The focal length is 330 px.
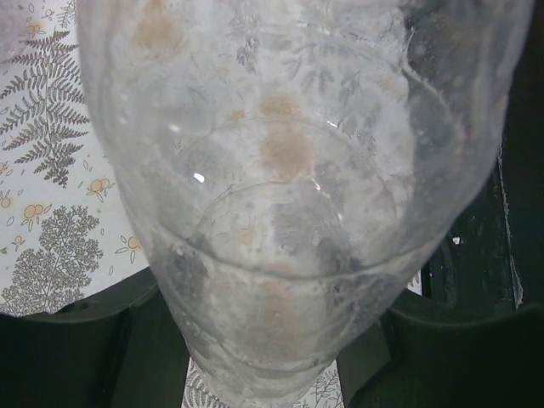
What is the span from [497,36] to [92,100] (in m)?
0.380

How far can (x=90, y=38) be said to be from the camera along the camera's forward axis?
29.8cm

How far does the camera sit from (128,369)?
69 mm

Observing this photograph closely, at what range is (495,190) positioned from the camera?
0.272 meters

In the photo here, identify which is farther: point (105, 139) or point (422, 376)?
point (105, 139)

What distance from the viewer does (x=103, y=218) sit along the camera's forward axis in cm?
27.7

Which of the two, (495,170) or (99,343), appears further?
(495,170)

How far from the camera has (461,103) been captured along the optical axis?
0.976ft

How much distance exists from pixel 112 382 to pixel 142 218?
8.67 inches

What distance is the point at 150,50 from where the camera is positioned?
28.2 cm

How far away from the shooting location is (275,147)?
265mm

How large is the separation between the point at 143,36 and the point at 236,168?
0.143m

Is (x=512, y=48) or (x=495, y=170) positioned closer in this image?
(x=495, y=170)

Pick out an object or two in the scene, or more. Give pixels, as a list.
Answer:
- clear plastic bottle [280, 212]

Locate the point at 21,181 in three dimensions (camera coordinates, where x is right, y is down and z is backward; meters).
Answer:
(-0.212, -0.022, -0.286)

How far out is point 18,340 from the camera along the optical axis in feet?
0.140

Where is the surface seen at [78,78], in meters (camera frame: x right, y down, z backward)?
(-0.173, -0.119, -0.306)

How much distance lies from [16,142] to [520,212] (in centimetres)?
43.4
